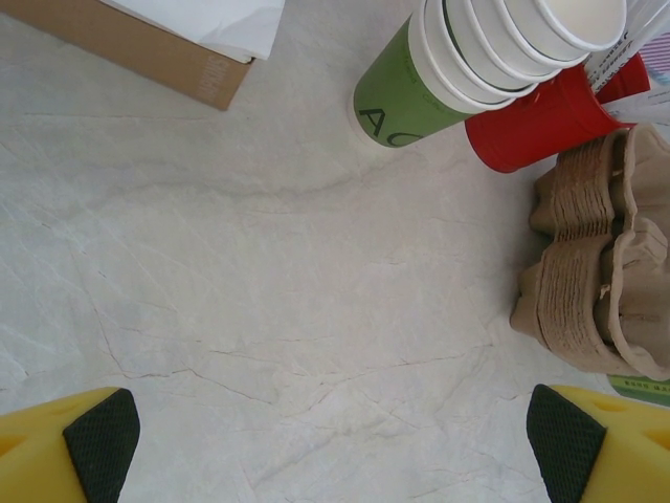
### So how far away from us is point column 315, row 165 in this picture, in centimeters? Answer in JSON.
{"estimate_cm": 31.5}

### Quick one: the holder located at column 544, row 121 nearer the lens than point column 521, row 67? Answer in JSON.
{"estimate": false}

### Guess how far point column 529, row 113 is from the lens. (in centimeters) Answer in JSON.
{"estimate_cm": 34.0}

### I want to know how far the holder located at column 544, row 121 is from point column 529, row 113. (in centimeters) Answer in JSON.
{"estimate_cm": 1.4}

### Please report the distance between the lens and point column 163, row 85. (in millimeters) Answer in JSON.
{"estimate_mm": 270}

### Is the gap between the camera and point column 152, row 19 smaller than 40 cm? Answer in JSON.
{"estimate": true}

